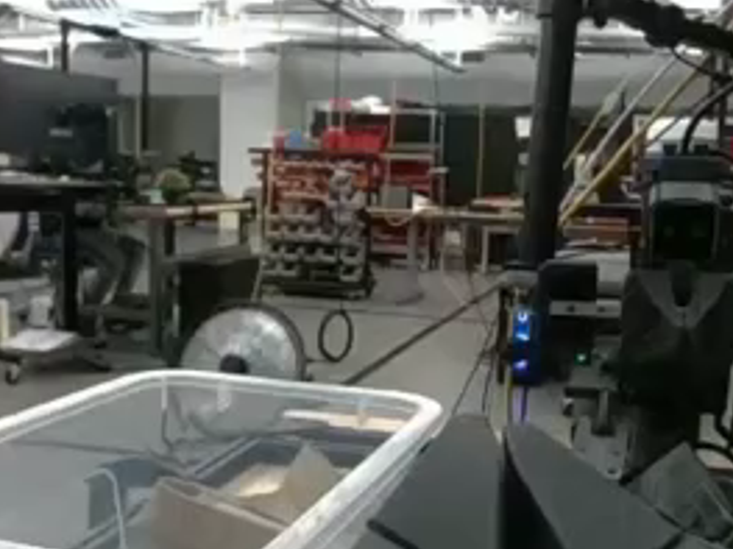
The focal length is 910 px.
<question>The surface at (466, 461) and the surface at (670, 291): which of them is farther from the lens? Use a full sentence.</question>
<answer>Of the surface at (466, 461) and the surface at (670, 291), the more remote from the camera is the surface at (670, 291).</answer>
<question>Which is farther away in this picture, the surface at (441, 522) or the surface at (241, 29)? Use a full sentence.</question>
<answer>Between the surface at (441, 522) and the surface at (241, 29), the more distant from the lens is the surface at (241, 29).</answer>
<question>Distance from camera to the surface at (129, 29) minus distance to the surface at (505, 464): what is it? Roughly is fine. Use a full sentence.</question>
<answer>The depth of the surface at (129, 29) exceeds that of the surface at (505, 464) by 5436mm.</answer>
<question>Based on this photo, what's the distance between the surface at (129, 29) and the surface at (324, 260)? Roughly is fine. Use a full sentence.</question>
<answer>Measured point to point, the surface at (129, 29) and the surface at (324, 260) are 1819mm apart.</answer>
